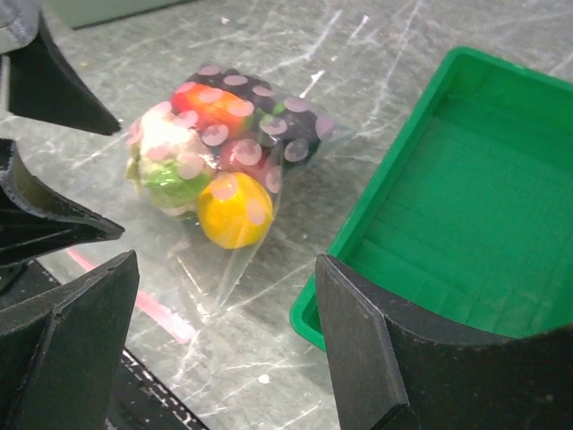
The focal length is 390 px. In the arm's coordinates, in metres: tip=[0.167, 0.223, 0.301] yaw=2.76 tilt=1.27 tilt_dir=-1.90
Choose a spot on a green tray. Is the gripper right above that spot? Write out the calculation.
Green tray: pixel (500, 206)
Spot straight below the gripper: (285, 333)
Gap right in the image ≈ 0.243 m
Gap up in the image ≈ 0.131 m
Image right, in the arm's axes = (cos(yaw), sin(yaw)) = (cos(2.76), sin(2.76)) = (-0.928, 0.372)
Image up, in the arm's axes = (-sin(yaw), cos(yaw)) = (-0.372, -0.928)
Move = gap right × image right + gap up × image up = 0.243 × (-0.928, 0.372) + 0.131 × (-0.372, -0.928) = (-0.274, -0.031) m
Goal = tip + move = (0.167, 0.223) + (-0.274, -0.031) = (-0.107, 0.192) m
Distance to move = √((-0.274)² + (-0.031)²) = 0.276 m
Lined up (within 0.02 m)? 0.276 ≥ 0.02, so no
